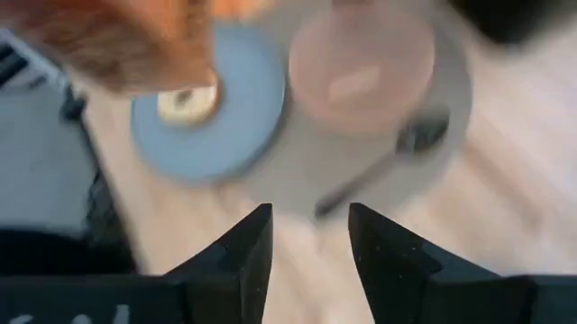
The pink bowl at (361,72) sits 0.38 m from the camera.
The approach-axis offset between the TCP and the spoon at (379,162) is 0.26 m.
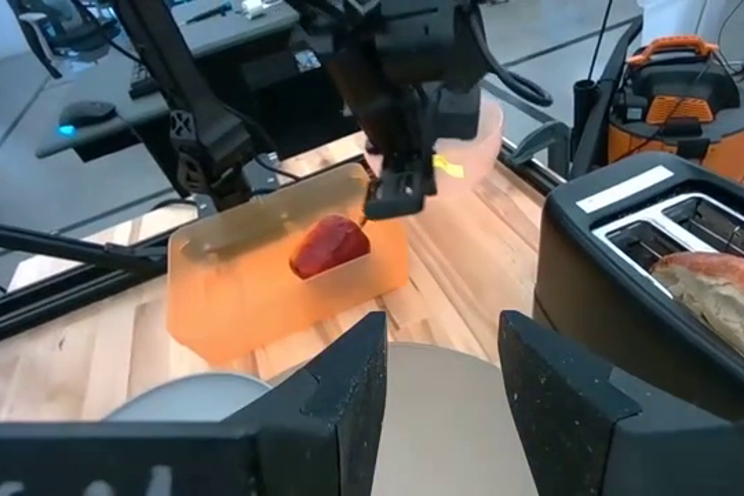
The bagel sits 0.22 m from the camera.
